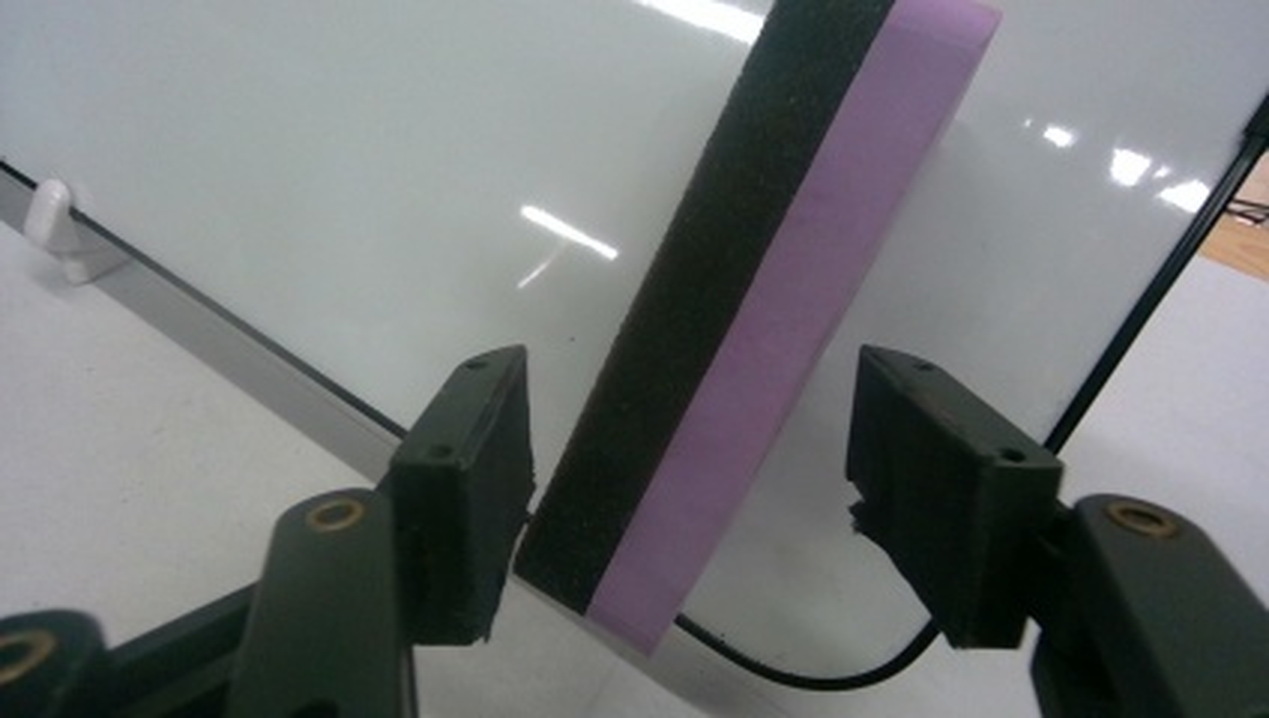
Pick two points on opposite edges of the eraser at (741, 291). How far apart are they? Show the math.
True size: about 2.7 cm
Edges: (660, 251), (828, 335)
Size in pixels = sqrt((828 - 660)^2 + (335 - 251)^2) = 188 px
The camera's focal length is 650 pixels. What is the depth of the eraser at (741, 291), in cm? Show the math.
Distance from the camera = focal length * true size / size in pixels = 650 * 2.7 / 188 = 9.3 cm
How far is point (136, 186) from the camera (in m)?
0.200
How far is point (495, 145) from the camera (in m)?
0.156
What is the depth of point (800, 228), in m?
0.091
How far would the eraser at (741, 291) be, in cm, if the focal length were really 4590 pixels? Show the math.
Distance from the camera = focal length * true size / size in pixels = 4590 * 2.7 / 188 = 65.9 cm
